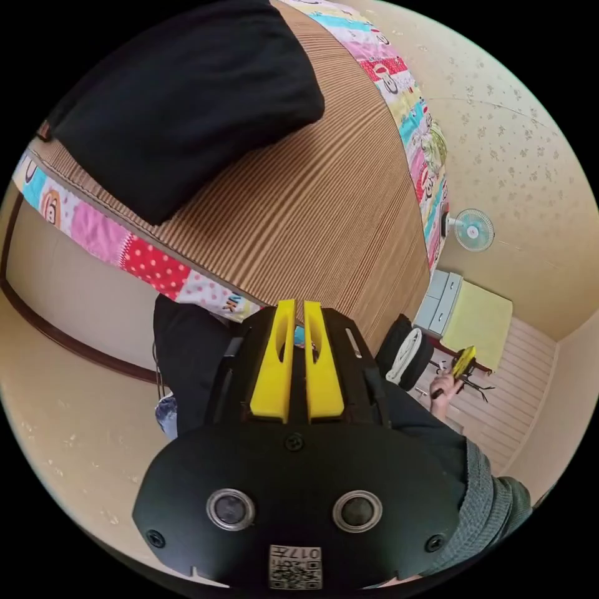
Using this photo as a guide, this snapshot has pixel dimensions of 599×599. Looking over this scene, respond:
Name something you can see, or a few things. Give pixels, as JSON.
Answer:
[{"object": "pants", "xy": [181, 103]}, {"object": "patchwork quilt", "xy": [156, 265]}, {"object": "striped mat", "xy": [324, 206]}, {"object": "small fan", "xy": [473, 229]}, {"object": "cabinet", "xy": [445, 298]}]

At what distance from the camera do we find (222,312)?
320mm
